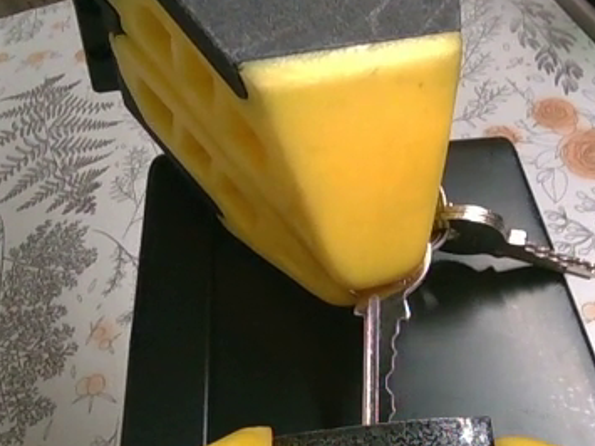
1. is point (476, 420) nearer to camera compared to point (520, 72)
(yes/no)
yes
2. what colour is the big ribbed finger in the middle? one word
Yellow
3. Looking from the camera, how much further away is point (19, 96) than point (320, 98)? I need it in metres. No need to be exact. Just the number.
0.42
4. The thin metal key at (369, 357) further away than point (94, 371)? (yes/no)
no
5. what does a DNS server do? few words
turns domain names into IP addresses
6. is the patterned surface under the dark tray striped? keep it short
no, it has a floral/plant print
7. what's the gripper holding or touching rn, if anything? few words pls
looks like a metal key
